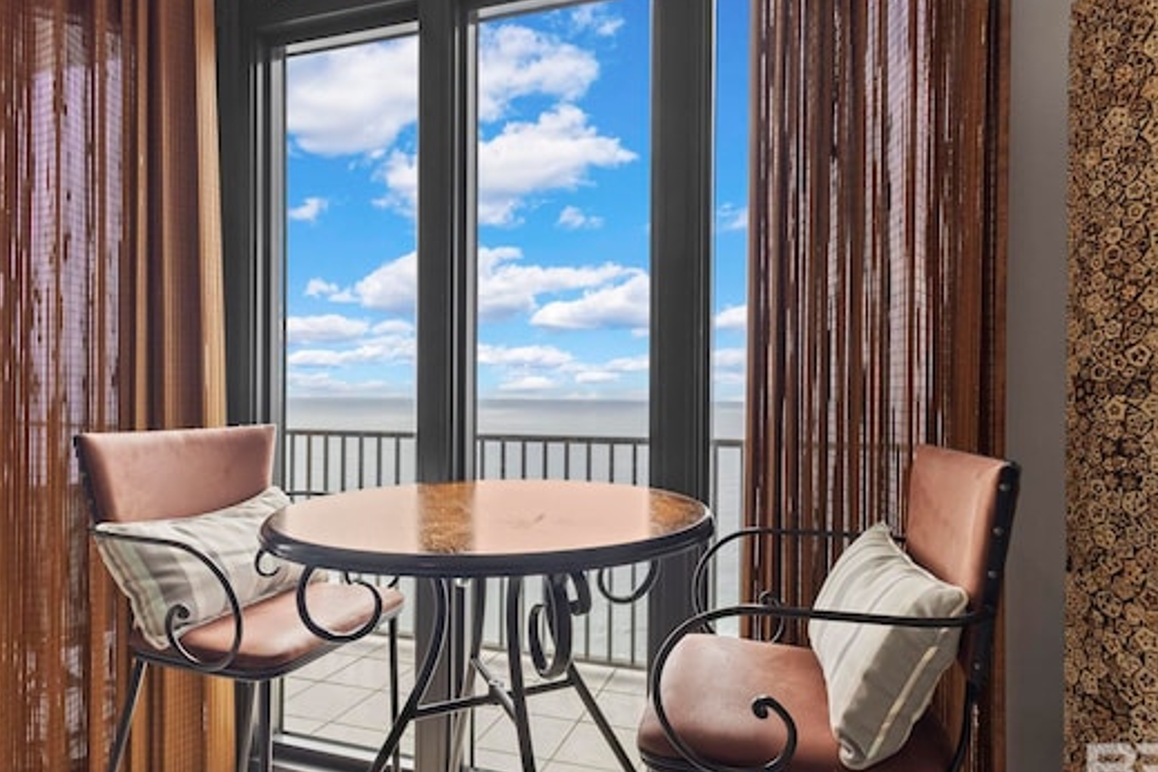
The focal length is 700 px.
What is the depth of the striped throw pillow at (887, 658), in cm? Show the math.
Opposite edges: (951, 583), (847, 769)
True size ≈ 30.9 cm
Size in pixels = √((951 - 847)² + (769 - 583)²) = 213 px
Depth = focal length · true size / size in pixels = 700 · 30.9 / 213 = 101.5 cm
